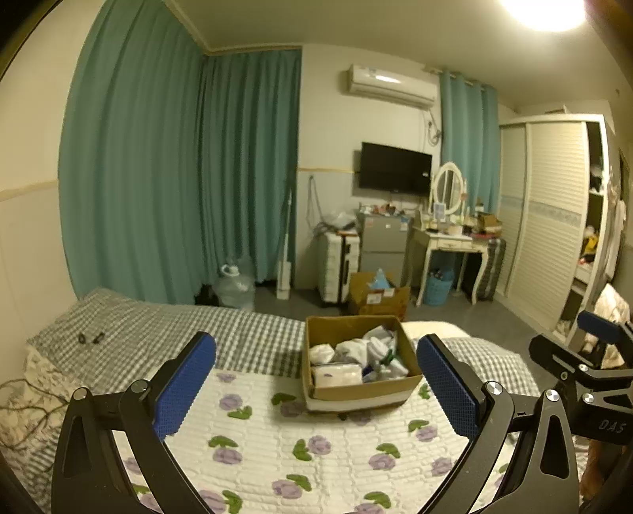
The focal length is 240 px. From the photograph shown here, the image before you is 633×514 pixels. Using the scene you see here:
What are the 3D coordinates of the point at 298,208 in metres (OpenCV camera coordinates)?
(-0.140, -0.521, 2.198)

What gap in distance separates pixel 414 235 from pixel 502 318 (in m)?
1.24

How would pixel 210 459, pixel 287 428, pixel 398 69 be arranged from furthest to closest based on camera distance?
pixel 398 69, pixel 287 428, pixel 210 459

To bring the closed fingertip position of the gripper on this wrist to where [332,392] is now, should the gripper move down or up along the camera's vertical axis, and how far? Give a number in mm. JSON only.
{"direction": "down", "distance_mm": 182}

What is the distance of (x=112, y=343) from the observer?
1.595 ft

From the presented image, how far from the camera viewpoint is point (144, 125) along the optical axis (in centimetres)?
102.4

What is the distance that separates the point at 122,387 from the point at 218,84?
245.9 centimetres

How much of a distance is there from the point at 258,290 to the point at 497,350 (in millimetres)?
2120

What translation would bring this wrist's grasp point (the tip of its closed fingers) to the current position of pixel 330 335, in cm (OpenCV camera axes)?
(4.0, 13.0, 41.9)

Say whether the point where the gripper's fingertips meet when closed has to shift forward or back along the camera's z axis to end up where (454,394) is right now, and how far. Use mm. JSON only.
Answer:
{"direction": "back", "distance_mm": 59}

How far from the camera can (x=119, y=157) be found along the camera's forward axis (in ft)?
2.88

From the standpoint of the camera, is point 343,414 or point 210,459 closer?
point 210,459

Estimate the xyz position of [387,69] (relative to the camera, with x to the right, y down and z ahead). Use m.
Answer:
(0.724, -1.915, 1.740)

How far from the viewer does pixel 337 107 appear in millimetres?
1890

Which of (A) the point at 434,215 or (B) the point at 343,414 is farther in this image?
(A) the point at 434,215

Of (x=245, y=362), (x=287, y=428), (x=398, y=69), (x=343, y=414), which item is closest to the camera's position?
(x=287, y=428)

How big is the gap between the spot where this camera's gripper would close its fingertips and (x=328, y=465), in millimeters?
365

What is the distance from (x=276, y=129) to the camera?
1.94m

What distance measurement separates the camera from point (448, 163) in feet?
6.46

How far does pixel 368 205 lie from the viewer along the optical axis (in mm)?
2127

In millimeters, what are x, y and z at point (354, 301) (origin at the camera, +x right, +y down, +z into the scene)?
(313, 276, 1834)

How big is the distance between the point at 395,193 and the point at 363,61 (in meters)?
1.40

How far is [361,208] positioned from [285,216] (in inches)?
27.43

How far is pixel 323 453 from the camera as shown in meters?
0.34

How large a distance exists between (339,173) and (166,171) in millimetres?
1454

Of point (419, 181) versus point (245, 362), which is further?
point (419, 181)

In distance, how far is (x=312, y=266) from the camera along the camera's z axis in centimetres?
236.2
